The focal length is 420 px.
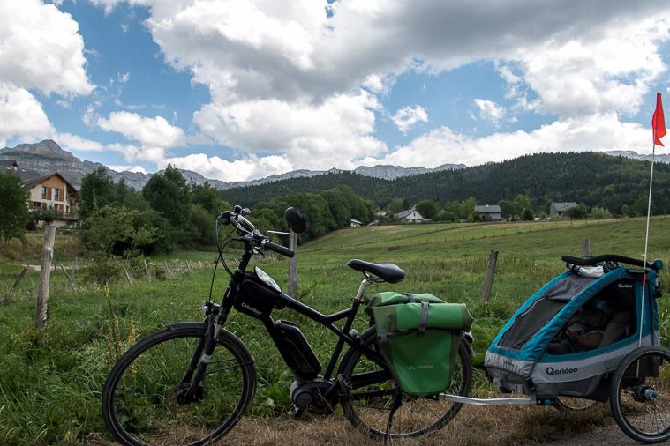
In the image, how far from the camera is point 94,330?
206 inches

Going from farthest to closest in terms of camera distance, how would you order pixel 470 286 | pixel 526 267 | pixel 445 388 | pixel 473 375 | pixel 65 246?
pixel 65 246
pixel 526 267
pixel 470 286
pixel 473 375
pixel 445 388

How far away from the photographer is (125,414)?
2.99 m

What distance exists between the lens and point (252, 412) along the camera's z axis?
3423 millimetres

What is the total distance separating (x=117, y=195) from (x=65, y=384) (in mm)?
61312

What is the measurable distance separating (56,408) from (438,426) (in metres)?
2.81

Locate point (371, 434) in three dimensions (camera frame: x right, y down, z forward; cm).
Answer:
(26, 149, 292)

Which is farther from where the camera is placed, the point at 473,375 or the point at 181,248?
the point at 181,248

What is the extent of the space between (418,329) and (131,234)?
16.4m

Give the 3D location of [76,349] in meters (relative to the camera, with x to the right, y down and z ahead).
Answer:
(-2.78, 1.37, 4.58)

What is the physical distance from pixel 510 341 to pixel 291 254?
184 centimetres

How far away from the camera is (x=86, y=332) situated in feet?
17.0

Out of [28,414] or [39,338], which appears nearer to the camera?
[28,414]

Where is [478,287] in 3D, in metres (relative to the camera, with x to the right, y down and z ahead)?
(4.18, 1.90, 12.07)

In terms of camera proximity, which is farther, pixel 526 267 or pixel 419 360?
pixel 526 267

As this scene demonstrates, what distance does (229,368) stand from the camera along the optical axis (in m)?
2.99

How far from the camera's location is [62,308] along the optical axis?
10.0 meters

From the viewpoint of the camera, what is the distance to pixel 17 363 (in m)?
3.82

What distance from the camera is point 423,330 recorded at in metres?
2.80

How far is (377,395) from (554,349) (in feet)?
4.37

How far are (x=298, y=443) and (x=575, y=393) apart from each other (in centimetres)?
195

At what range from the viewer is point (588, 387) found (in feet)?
9.50

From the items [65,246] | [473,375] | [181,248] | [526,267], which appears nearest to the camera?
[473,375]
